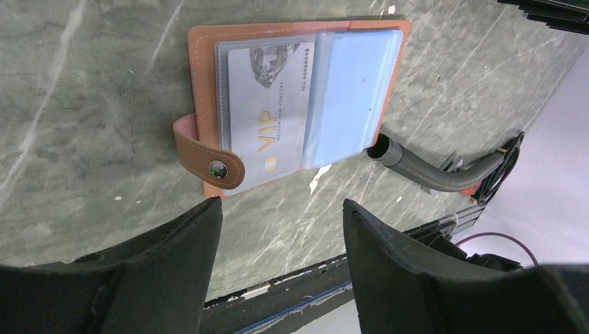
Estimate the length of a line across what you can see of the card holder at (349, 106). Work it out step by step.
Actual size ≈ 9.5 cm
Edges: (289, 23), (295, 170)
Size in pixels = √((295 − 289)² + (170 − 23)²) = 147 px
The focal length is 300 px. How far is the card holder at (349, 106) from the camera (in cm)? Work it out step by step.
Depth = focal length × actual size / size in pixels = 300 × 9.5 / 147 = 19.4 cm
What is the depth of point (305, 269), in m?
0.33
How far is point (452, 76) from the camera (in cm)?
30.4
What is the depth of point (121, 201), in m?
0.16
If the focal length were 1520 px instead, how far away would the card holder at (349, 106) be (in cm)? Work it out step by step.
Depth = focal length × actual size / size in pixels = 1520 × 9.5 / 147 = 98.2 cm
